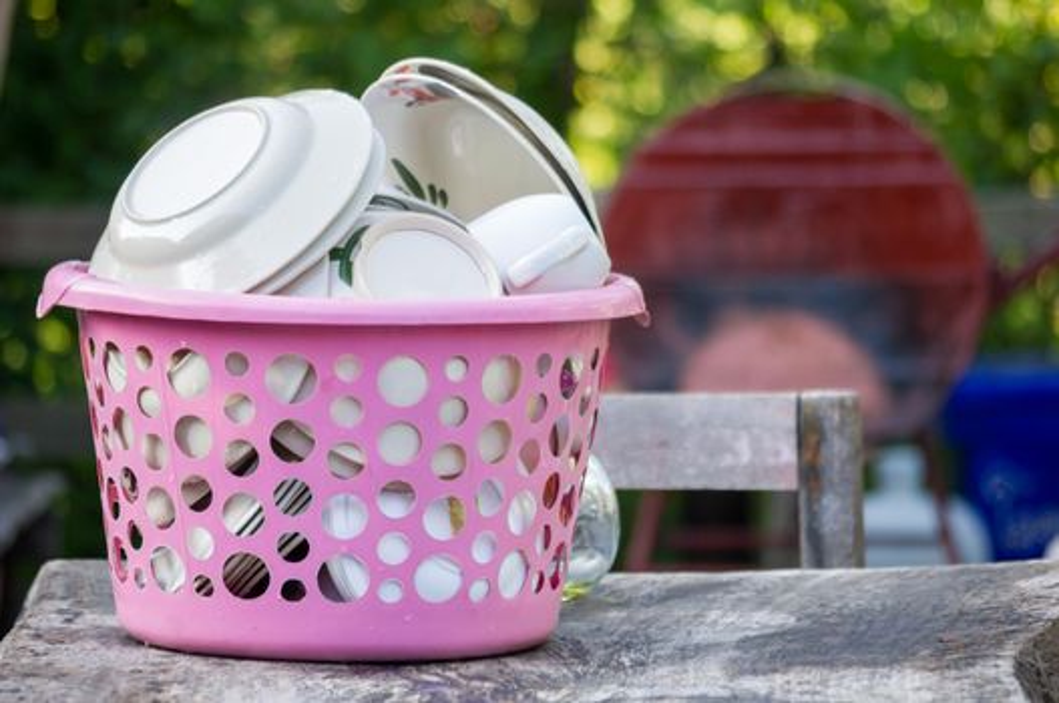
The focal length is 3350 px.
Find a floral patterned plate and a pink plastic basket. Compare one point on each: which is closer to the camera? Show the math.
Floral patterned plate: at (453, 147), depth ≈ 274.4 cm
Pink plastic basket: at (340, 462), depth ≈ 242.5 cm
Depths: 242.5 < 274.4
Closer: pink plastic basket
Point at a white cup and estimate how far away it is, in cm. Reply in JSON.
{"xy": [543, 246], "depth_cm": 252.1}
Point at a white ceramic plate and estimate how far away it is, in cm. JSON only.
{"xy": [238, 193], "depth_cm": 243.5}
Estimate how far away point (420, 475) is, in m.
2.42
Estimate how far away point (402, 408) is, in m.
2.42
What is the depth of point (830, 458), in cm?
332.1
